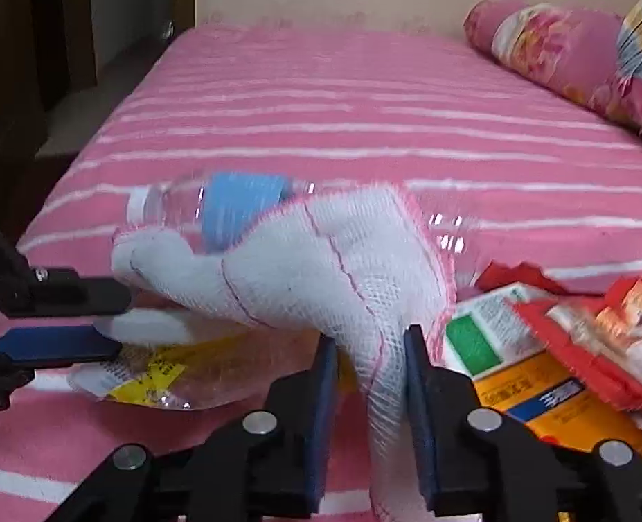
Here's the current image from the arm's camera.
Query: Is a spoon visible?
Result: No
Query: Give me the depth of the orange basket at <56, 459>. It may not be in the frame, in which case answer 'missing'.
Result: missing
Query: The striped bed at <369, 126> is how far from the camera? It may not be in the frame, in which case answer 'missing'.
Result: About 48.2 cm
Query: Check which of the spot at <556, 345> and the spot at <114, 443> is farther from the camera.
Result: The spot at <114, 443>
